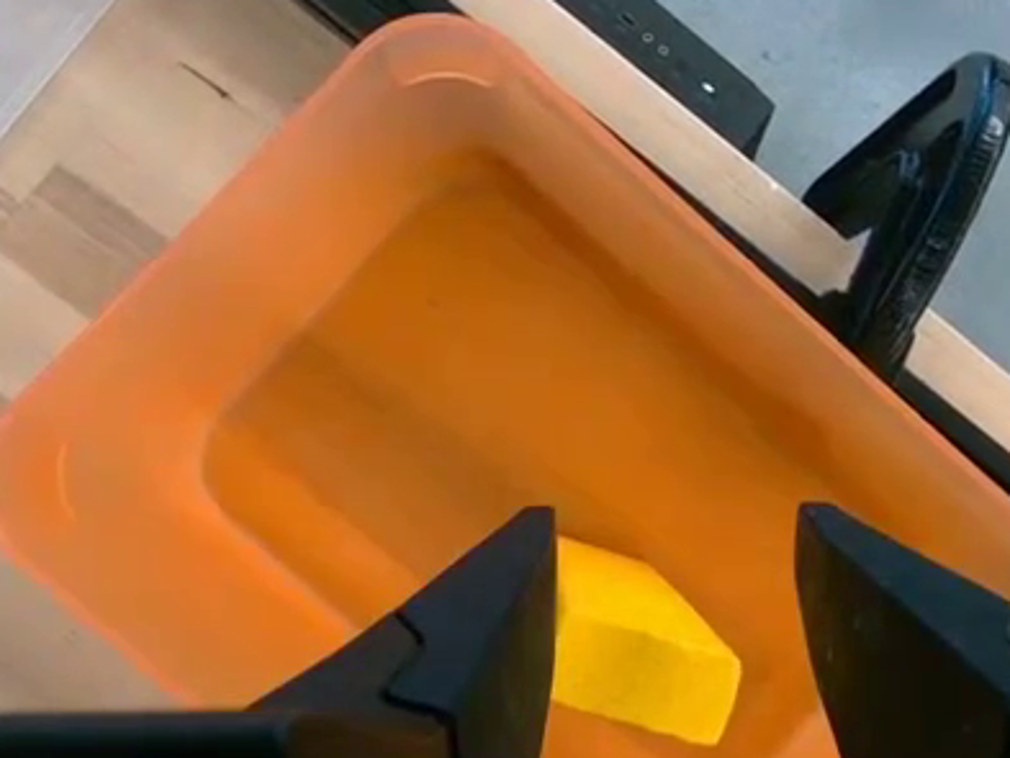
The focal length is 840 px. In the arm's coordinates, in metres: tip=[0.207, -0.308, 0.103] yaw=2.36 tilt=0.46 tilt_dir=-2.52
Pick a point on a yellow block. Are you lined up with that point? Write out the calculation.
Yellow block: at (646, 661)
Spot straight below the gripper: (612, 505)
Gap right in the image ≈ -0.003 m
Gap up in the image ≈ -0.020 m
Image right, in the arm's axes = (cos(yaw), sin(yaw)) = (cos(2.36), sin(2.36)) = (-0.710, 0.704)
Image up, in the arm's axes = (-sin(yaw), cos(yaw)) = (-0.704, -0.710)
Move = gap right * image right + gap up * image up = -0.003 * (-0.710, 0.704) + (-0.020) * (-0.704, -0.710) = (0.016, 0.012) m
Goal = tip + move = (0.207, -0.308) + (0.016, 0.012) = (0.223, -0.296) m
Length of the move = sqrt(0.016^2 + 0.012^2) = 0.02000 m
Lined up (within 0.02 m)? 0.02000 >= 0.02, so no
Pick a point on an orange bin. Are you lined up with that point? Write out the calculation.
Orange bin: at (445, 337)
Spot straight below the gripper: (612, 505)
Gap right in the image ≈ -0.044 m
Gap up in the image ≈ 0.045 m
Image right, in the arm's axes = (cos(yaw), sin(yaw)) = (cos(2.36), sin(2.36)) = (-0.710, 0.704)
Image up, in the arm's axes = (-sin(yaw), cos(yaw)) = (-0.704, -0.710)
Move = gap right * image right + gap up * image up = -0.044 * (-0.710, 0.704) + 0.045 * (-0.704, -0.710) = (0.000, -0.063) m
Goal = tip + move = (0.207, -0.308) + (0.000, -0.063) = (0.207, -0.371) m
Length of the move = sqrt(0.000^2 + (-0.063)^2) = 0.063 m
Lined up (within 0.02 m)? 0.063 >= 0.02, so no
